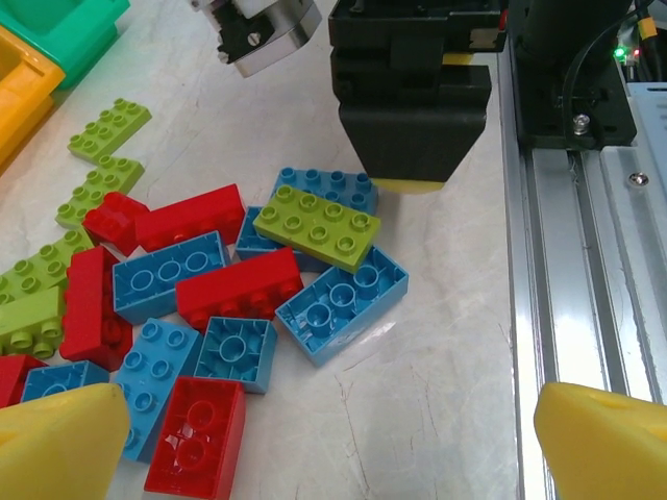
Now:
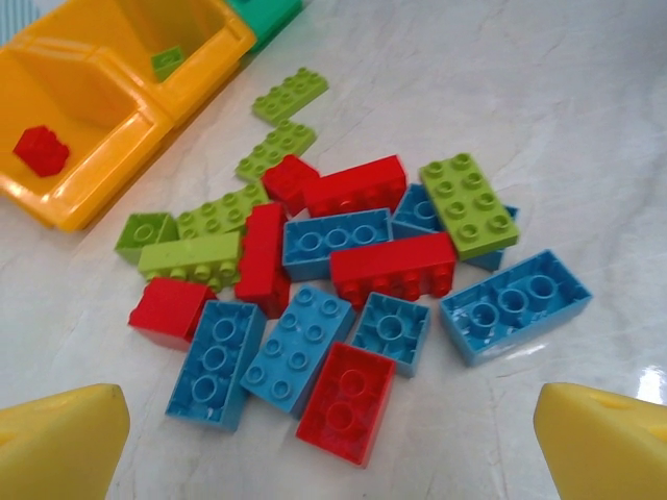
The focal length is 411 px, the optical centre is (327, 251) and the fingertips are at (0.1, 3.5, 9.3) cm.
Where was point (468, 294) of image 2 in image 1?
[303, 298]
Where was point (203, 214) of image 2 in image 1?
[18, 274]
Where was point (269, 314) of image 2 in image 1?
[110, 364]
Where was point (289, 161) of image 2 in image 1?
[111, 200]
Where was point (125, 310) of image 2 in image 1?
out of view
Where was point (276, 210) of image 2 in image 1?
[99, 255]
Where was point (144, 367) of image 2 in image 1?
out of view
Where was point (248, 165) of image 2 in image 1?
[69, 210]
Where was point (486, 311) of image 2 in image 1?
[322, 311]
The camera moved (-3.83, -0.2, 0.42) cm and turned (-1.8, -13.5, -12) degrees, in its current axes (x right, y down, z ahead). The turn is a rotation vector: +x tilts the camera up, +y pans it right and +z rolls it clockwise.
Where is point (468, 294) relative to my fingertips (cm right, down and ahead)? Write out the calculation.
In image 1: (303, 298)
Lens distortion: small
With the camera's turn undone = (303, 298) rotated by (1.8, 13.5, 12) degrees = (392, 290)
Parallax in x = 392 − 468 = -76 px
Pixels from centre = 392 − 327 = 65 px
Depth = (focal length × move right − pixels from centre × move ahead) / parallax = (411 × (-3.83) − 65 × 0.42) / (-76) = (-1574.13 − 27.3) / (-76) = -1601.43 / (-76) = 21.1 cm
Right of the camera = (x − centre x) × depth / focal length = (468 − 327) × 21.1 / 411 = 7.2 cm
Down from the camera = (y − centre y) × depth / focal length = (294 − 251) × 21.1 / 411 = 2.2 cm
From the fingertips = (right, down, depth) − fingertips = (7.2, 2.2, 21.1) − (0.1, 3.5, 9.3) = (7.1, -1.3, 11.8) cm
Between the fingers? no
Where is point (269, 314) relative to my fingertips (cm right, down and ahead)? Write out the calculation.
In image 1: (110, 364)
Lens distortion: small
With the camera's turn undone = (110, 364) rotated by (1.8, 13.5, 12) degrees = (207, 307)
Parallax in x = 207 − 269 = -62 px
Pixels from centre = 207 − 327 = -120 px
Depth = (focal length × move right − pixels from centre × move ahead) / parallax = (411 × (-3.83) − (-120) × 0.42) / (-62) = (-1574.13 − (-50.4)) / (-62) = -1523.73 / (-62) = 24.6 cm
Right of the camera = (x − centre x) × depth / focal length = (269 − 327) × 24.6 / 411 = -3.5 cm
Down from the camera = (y − centre y) × depth / focal length = (314 − 251) × 24.6 / 411 = 3.8 cm
From the fingertips = (right, down, depth) − fingertips = (-3.5, 3.8, 24.6) − (0.1, 3.5, 9.3) = (-3.6, 0.3, 15.3) cm
Between the fingers? no
